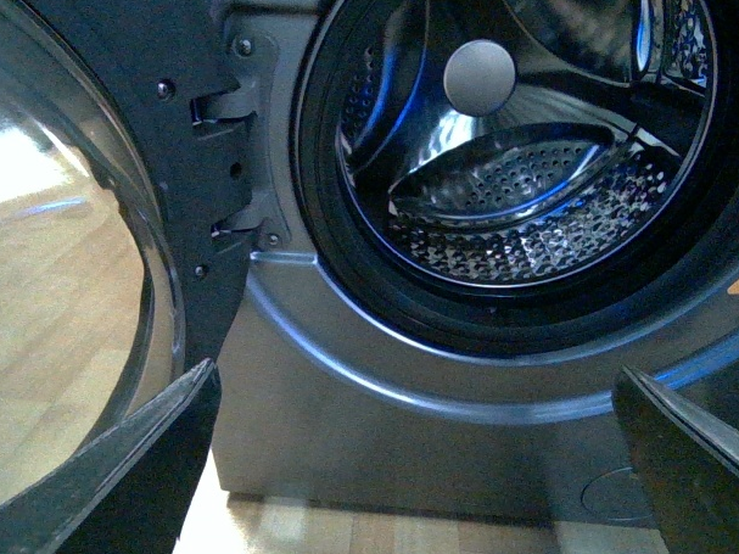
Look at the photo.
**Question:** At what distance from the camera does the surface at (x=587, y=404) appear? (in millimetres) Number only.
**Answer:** 502

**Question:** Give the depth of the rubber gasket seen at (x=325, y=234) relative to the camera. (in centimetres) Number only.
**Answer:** 42.6

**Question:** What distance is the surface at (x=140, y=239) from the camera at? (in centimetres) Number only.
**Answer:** 23.3

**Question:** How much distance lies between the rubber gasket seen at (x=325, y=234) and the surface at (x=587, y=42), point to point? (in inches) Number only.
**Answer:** 20.2

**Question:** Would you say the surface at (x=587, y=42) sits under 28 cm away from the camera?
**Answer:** no

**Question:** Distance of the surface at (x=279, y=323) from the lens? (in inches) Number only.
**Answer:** 18.3

